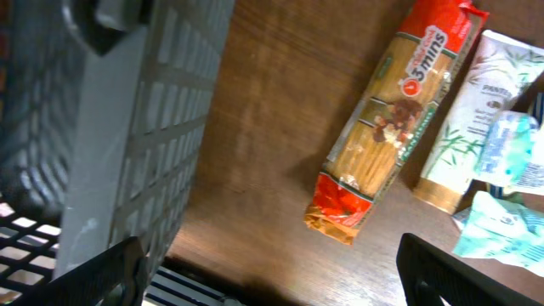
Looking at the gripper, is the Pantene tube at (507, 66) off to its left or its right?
right
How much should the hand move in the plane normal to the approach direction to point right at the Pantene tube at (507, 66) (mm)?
right 260; up 26
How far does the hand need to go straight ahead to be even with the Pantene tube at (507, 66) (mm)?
245
